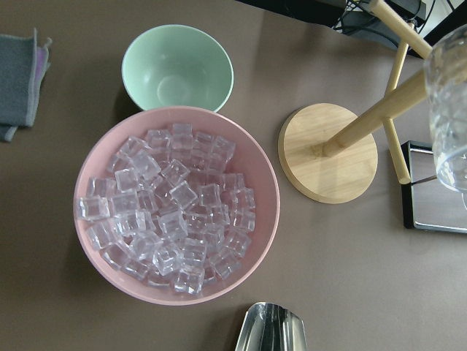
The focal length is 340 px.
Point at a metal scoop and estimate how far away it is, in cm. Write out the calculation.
Location: (271, 328)
Edges: (242, 326), (303, 326)
Size in the image = 303 - 242 = 61 px
Real size ≈ 7.6 cm
Distance from the camera = focal length × real size / size in the image = 340 × 7.6 / 61 = 42.4 cm
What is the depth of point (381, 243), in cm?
47.0
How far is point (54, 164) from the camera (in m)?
0.414
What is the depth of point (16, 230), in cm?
38.4
